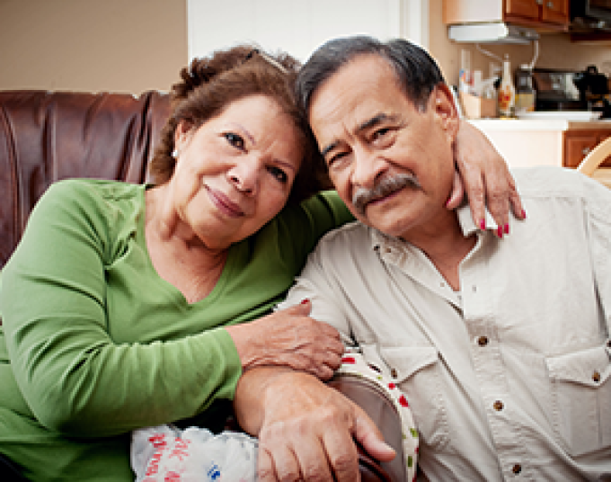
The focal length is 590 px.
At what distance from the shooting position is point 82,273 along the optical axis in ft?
3.75

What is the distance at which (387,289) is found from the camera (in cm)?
134

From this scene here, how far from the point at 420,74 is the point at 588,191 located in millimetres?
457

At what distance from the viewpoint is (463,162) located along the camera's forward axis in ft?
4.20

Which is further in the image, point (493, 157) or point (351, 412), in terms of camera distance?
point (493, 157)

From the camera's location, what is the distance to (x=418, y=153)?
1.20m

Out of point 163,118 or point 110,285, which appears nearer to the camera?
point 110,285

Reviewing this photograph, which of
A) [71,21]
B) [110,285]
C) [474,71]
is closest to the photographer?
[110,285]

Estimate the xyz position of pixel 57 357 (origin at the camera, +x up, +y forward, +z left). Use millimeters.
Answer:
(-203, 1026, 433)

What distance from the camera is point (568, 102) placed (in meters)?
4.89

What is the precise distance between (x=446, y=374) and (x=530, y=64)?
14.8 ft

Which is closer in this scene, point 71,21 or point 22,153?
point 22,153

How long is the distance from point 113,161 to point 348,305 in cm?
96

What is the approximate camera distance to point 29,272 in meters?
1.10

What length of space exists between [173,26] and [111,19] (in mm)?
373

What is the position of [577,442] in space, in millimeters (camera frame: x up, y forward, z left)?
(-408, 1187, -549)

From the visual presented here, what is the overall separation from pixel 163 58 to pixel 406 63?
2807 millimetres

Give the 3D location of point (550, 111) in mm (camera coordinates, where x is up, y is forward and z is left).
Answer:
(992, 4516, -1884)

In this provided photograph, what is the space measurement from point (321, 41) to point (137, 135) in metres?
2.09

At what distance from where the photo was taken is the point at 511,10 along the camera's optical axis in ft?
12.7

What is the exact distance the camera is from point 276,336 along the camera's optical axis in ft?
3.92

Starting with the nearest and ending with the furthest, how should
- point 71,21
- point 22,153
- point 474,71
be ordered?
1. point 22,153
2. point 71,21
3. point 474,71

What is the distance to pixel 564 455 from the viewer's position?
1170 mm
